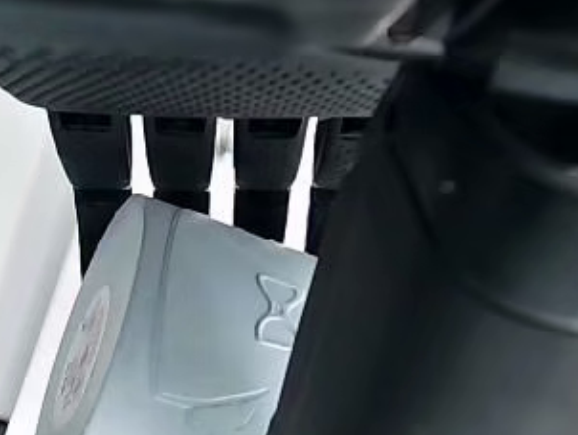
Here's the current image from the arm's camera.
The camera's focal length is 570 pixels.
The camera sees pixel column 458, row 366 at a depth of 48 millimeters.
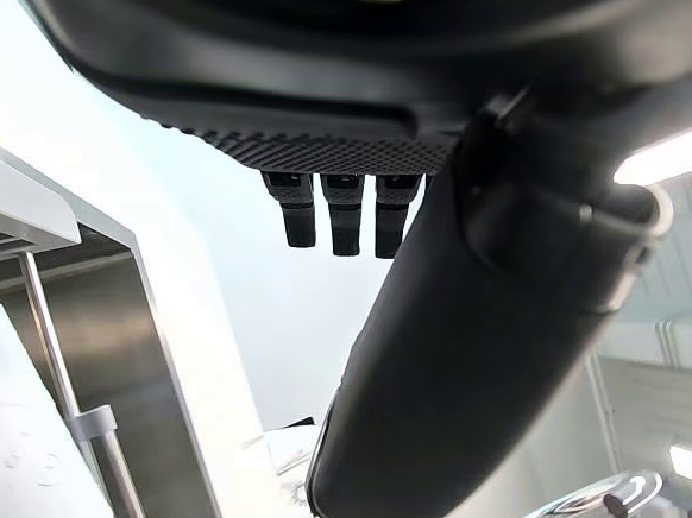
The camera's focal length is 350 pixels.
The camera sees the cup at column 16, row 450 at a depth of 147 millimeters.
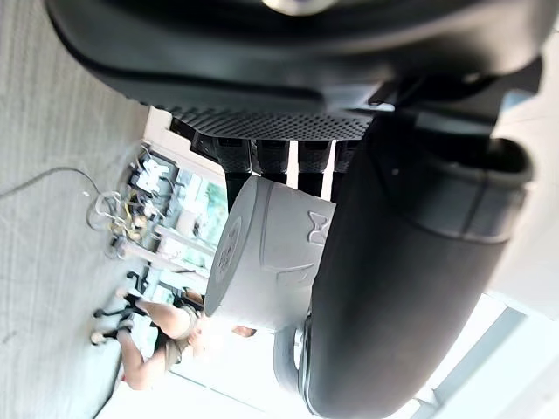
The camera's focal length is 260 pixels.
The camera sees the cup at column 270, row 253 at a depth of 101 millimeters.
